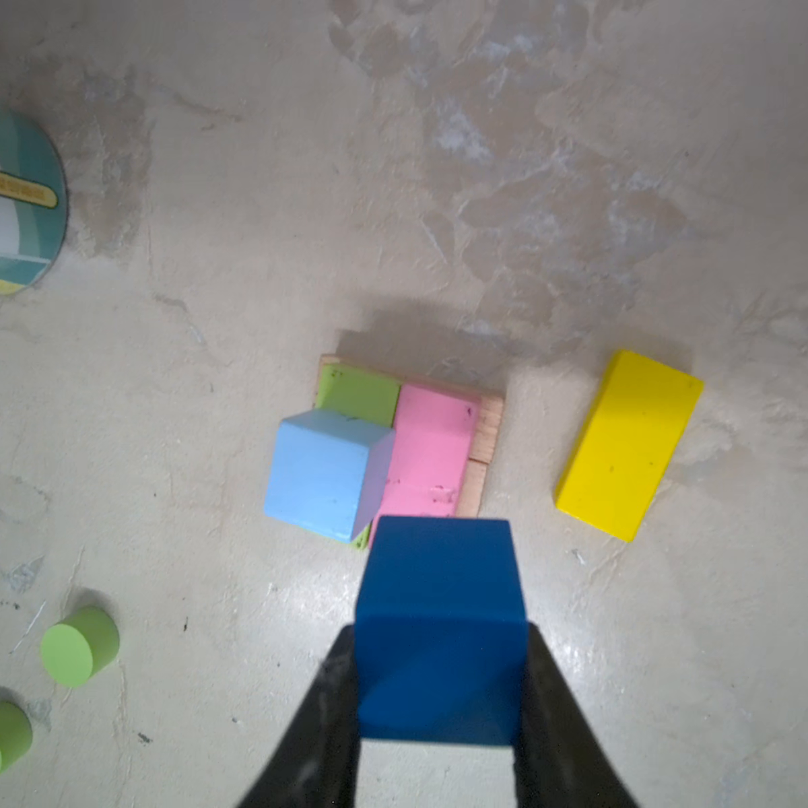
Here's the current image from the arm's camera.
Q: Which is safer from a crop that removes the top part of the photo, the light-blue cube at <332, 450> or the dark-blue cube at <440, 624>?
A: the dark-blue cube
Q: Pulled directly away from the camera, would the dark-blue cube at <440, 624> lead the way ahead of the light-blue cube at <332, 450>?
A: no
